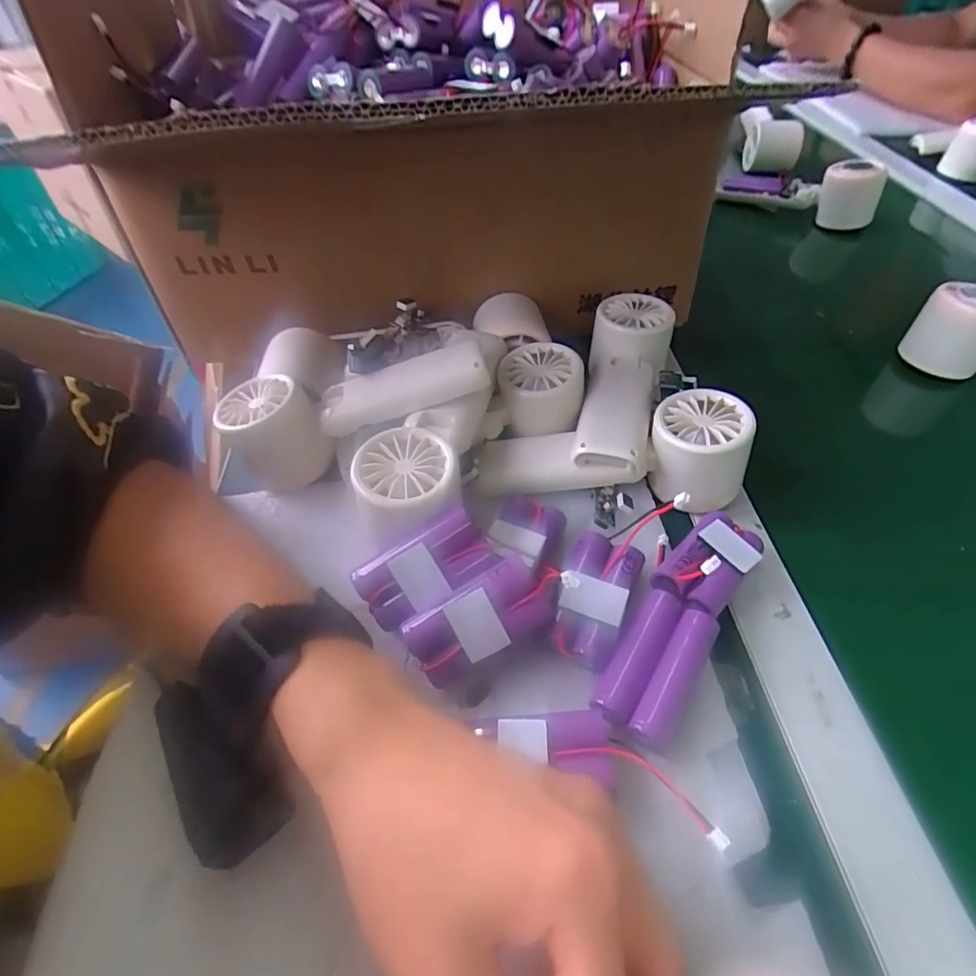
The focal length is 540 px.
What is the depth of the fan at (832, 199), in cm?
60.9
